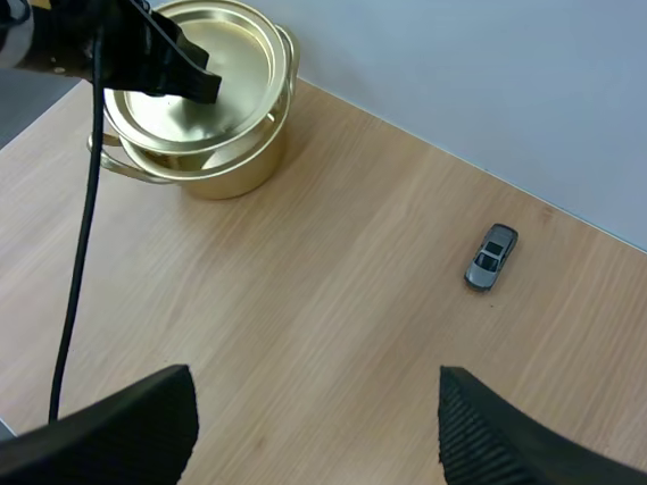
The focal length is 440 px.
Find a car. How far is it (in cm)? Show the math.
Position in the image: (502, 239)
Endpoints: (474, 289), (507, 226)
Apparent size = √((507 - 474)² + (289 - 226)²) = 71 px
Actual size ≈ 6.5 cm
Depth = focal length × actual size / apparent size = 440 × 6.5 / 71 = 40.3 cm
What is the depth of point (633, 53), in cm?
26.1
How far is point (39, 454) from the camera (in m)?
0.07
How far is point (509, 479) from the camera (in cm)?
7.2
